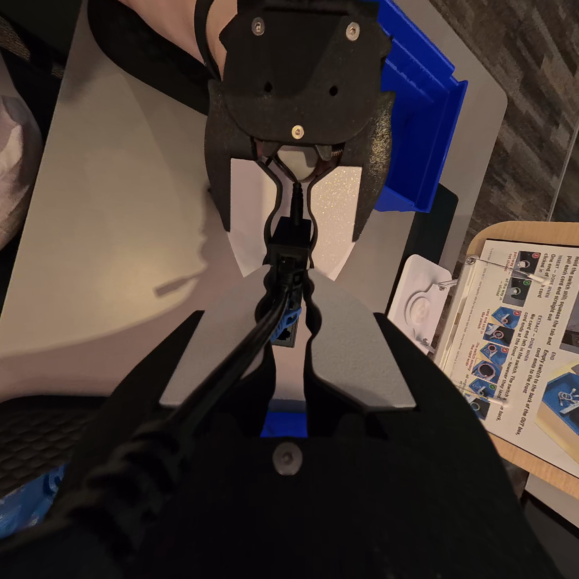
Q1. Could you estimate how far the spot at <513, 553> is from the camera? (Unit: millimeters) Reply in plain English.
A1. The spot at <513, 553> is at a depth of 40 mm.

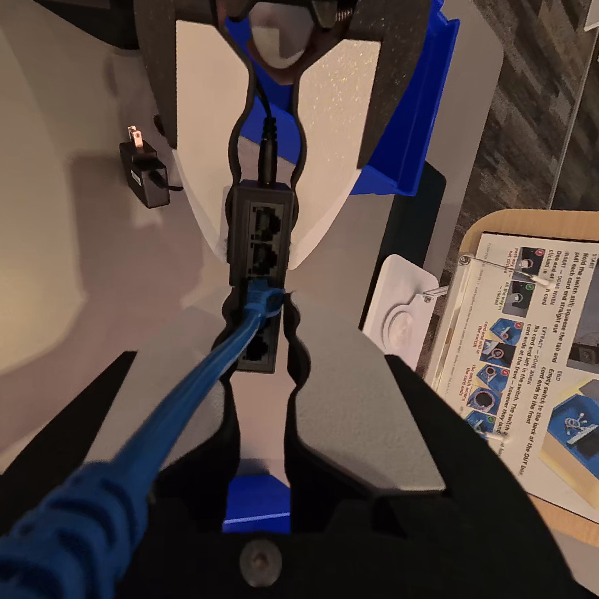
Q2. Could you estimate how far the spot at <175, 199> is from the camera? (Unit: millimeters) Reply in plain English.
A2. The spot at <175, 199> is at a depth of 366 mm.

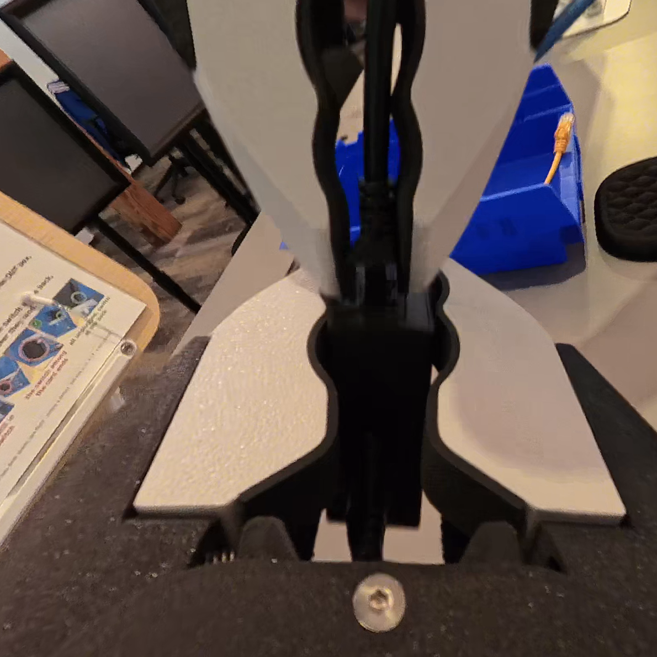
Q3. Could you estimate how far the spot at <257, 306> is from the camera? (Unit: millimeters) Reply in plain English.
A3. The spot at <257, 306> is at a depth of 106 mm.

